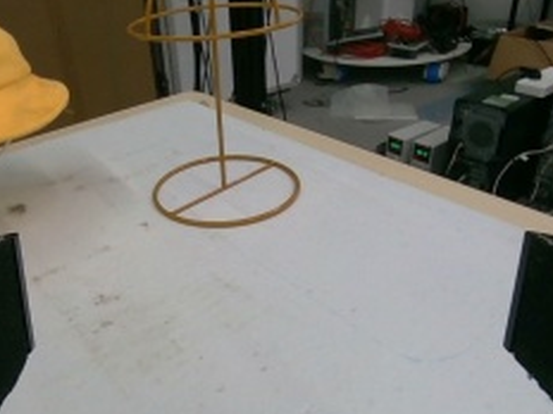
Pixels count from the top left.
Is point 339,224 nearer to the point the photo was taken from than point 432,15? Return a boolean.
True
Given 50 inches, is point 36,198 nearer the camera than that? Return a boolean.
True
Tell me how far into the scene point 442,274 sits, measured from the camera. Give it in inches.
16.8
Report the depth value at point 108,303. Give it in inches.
15.7
